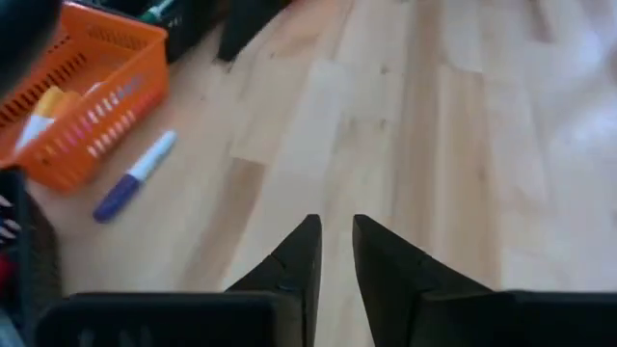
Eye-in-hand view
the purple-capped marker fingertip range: 18.3 centimeters.
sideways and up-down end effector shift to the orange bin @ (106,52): 20.3 centimeters to the left, 6.6 centimeters up.
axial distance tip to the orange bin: 21.5 centimeters.
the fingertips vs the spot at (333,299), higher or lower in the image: Higher.
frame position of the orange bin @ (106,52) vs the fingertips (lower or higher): Higher.
